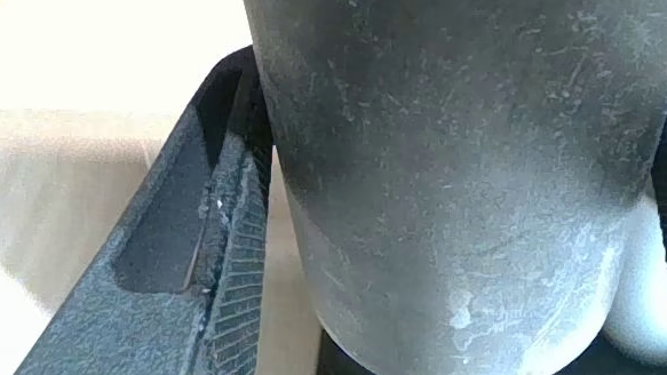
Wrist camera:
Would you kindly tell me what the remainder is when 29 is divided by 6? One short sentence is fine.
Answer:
The remainder is 5.
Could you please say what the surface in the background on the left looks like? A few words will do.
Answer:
Pale, light wood-like surface
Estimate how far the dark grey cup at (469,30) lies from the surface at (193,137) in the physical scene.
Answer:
around 4.7 cm
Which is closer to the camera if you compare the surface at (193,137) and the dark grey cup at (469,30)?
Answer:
the dark grey cup at (469,30)
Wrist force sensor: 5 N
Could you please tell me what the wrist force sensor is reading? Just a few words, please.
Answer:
5 N
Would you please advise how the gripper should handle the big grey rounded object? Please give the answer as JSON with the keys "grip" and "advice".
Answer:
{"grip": "gentle but firm", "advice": "Hold it evenly from both sides, keep it upright, and avoid squeezing harder than needed, since its smooth curved surface could slip."}
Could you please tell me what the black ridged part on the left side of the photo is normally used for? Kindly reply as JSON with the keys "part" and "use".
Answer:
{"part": "gripper finger", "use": "gripping and holding objects"}
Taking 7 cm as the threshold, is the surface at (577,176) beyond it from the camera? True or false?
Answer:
true
